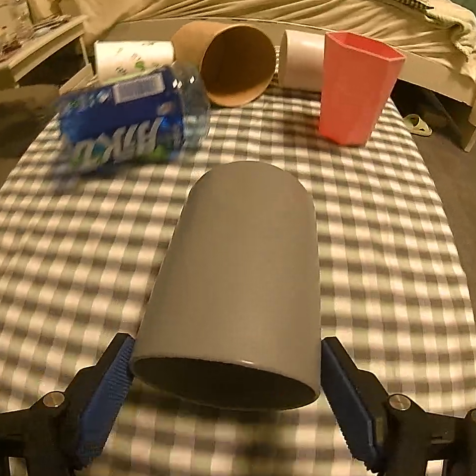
Operator: What's the range from the camera to the grey cup?
A. 5.6in
B. 3.9in
C. 11.5in
D. 8.0in
Robot: B
Operator: Width across the grey cup, please.
A. 1.4in
B. 2.5in
C. 0.8in
Robot: B
Operator: In the actual world, the bottle located at (128,121) is how far from the grey cup located at (243,273)?
A. 3.0in
B. 6.0in
Robot: B
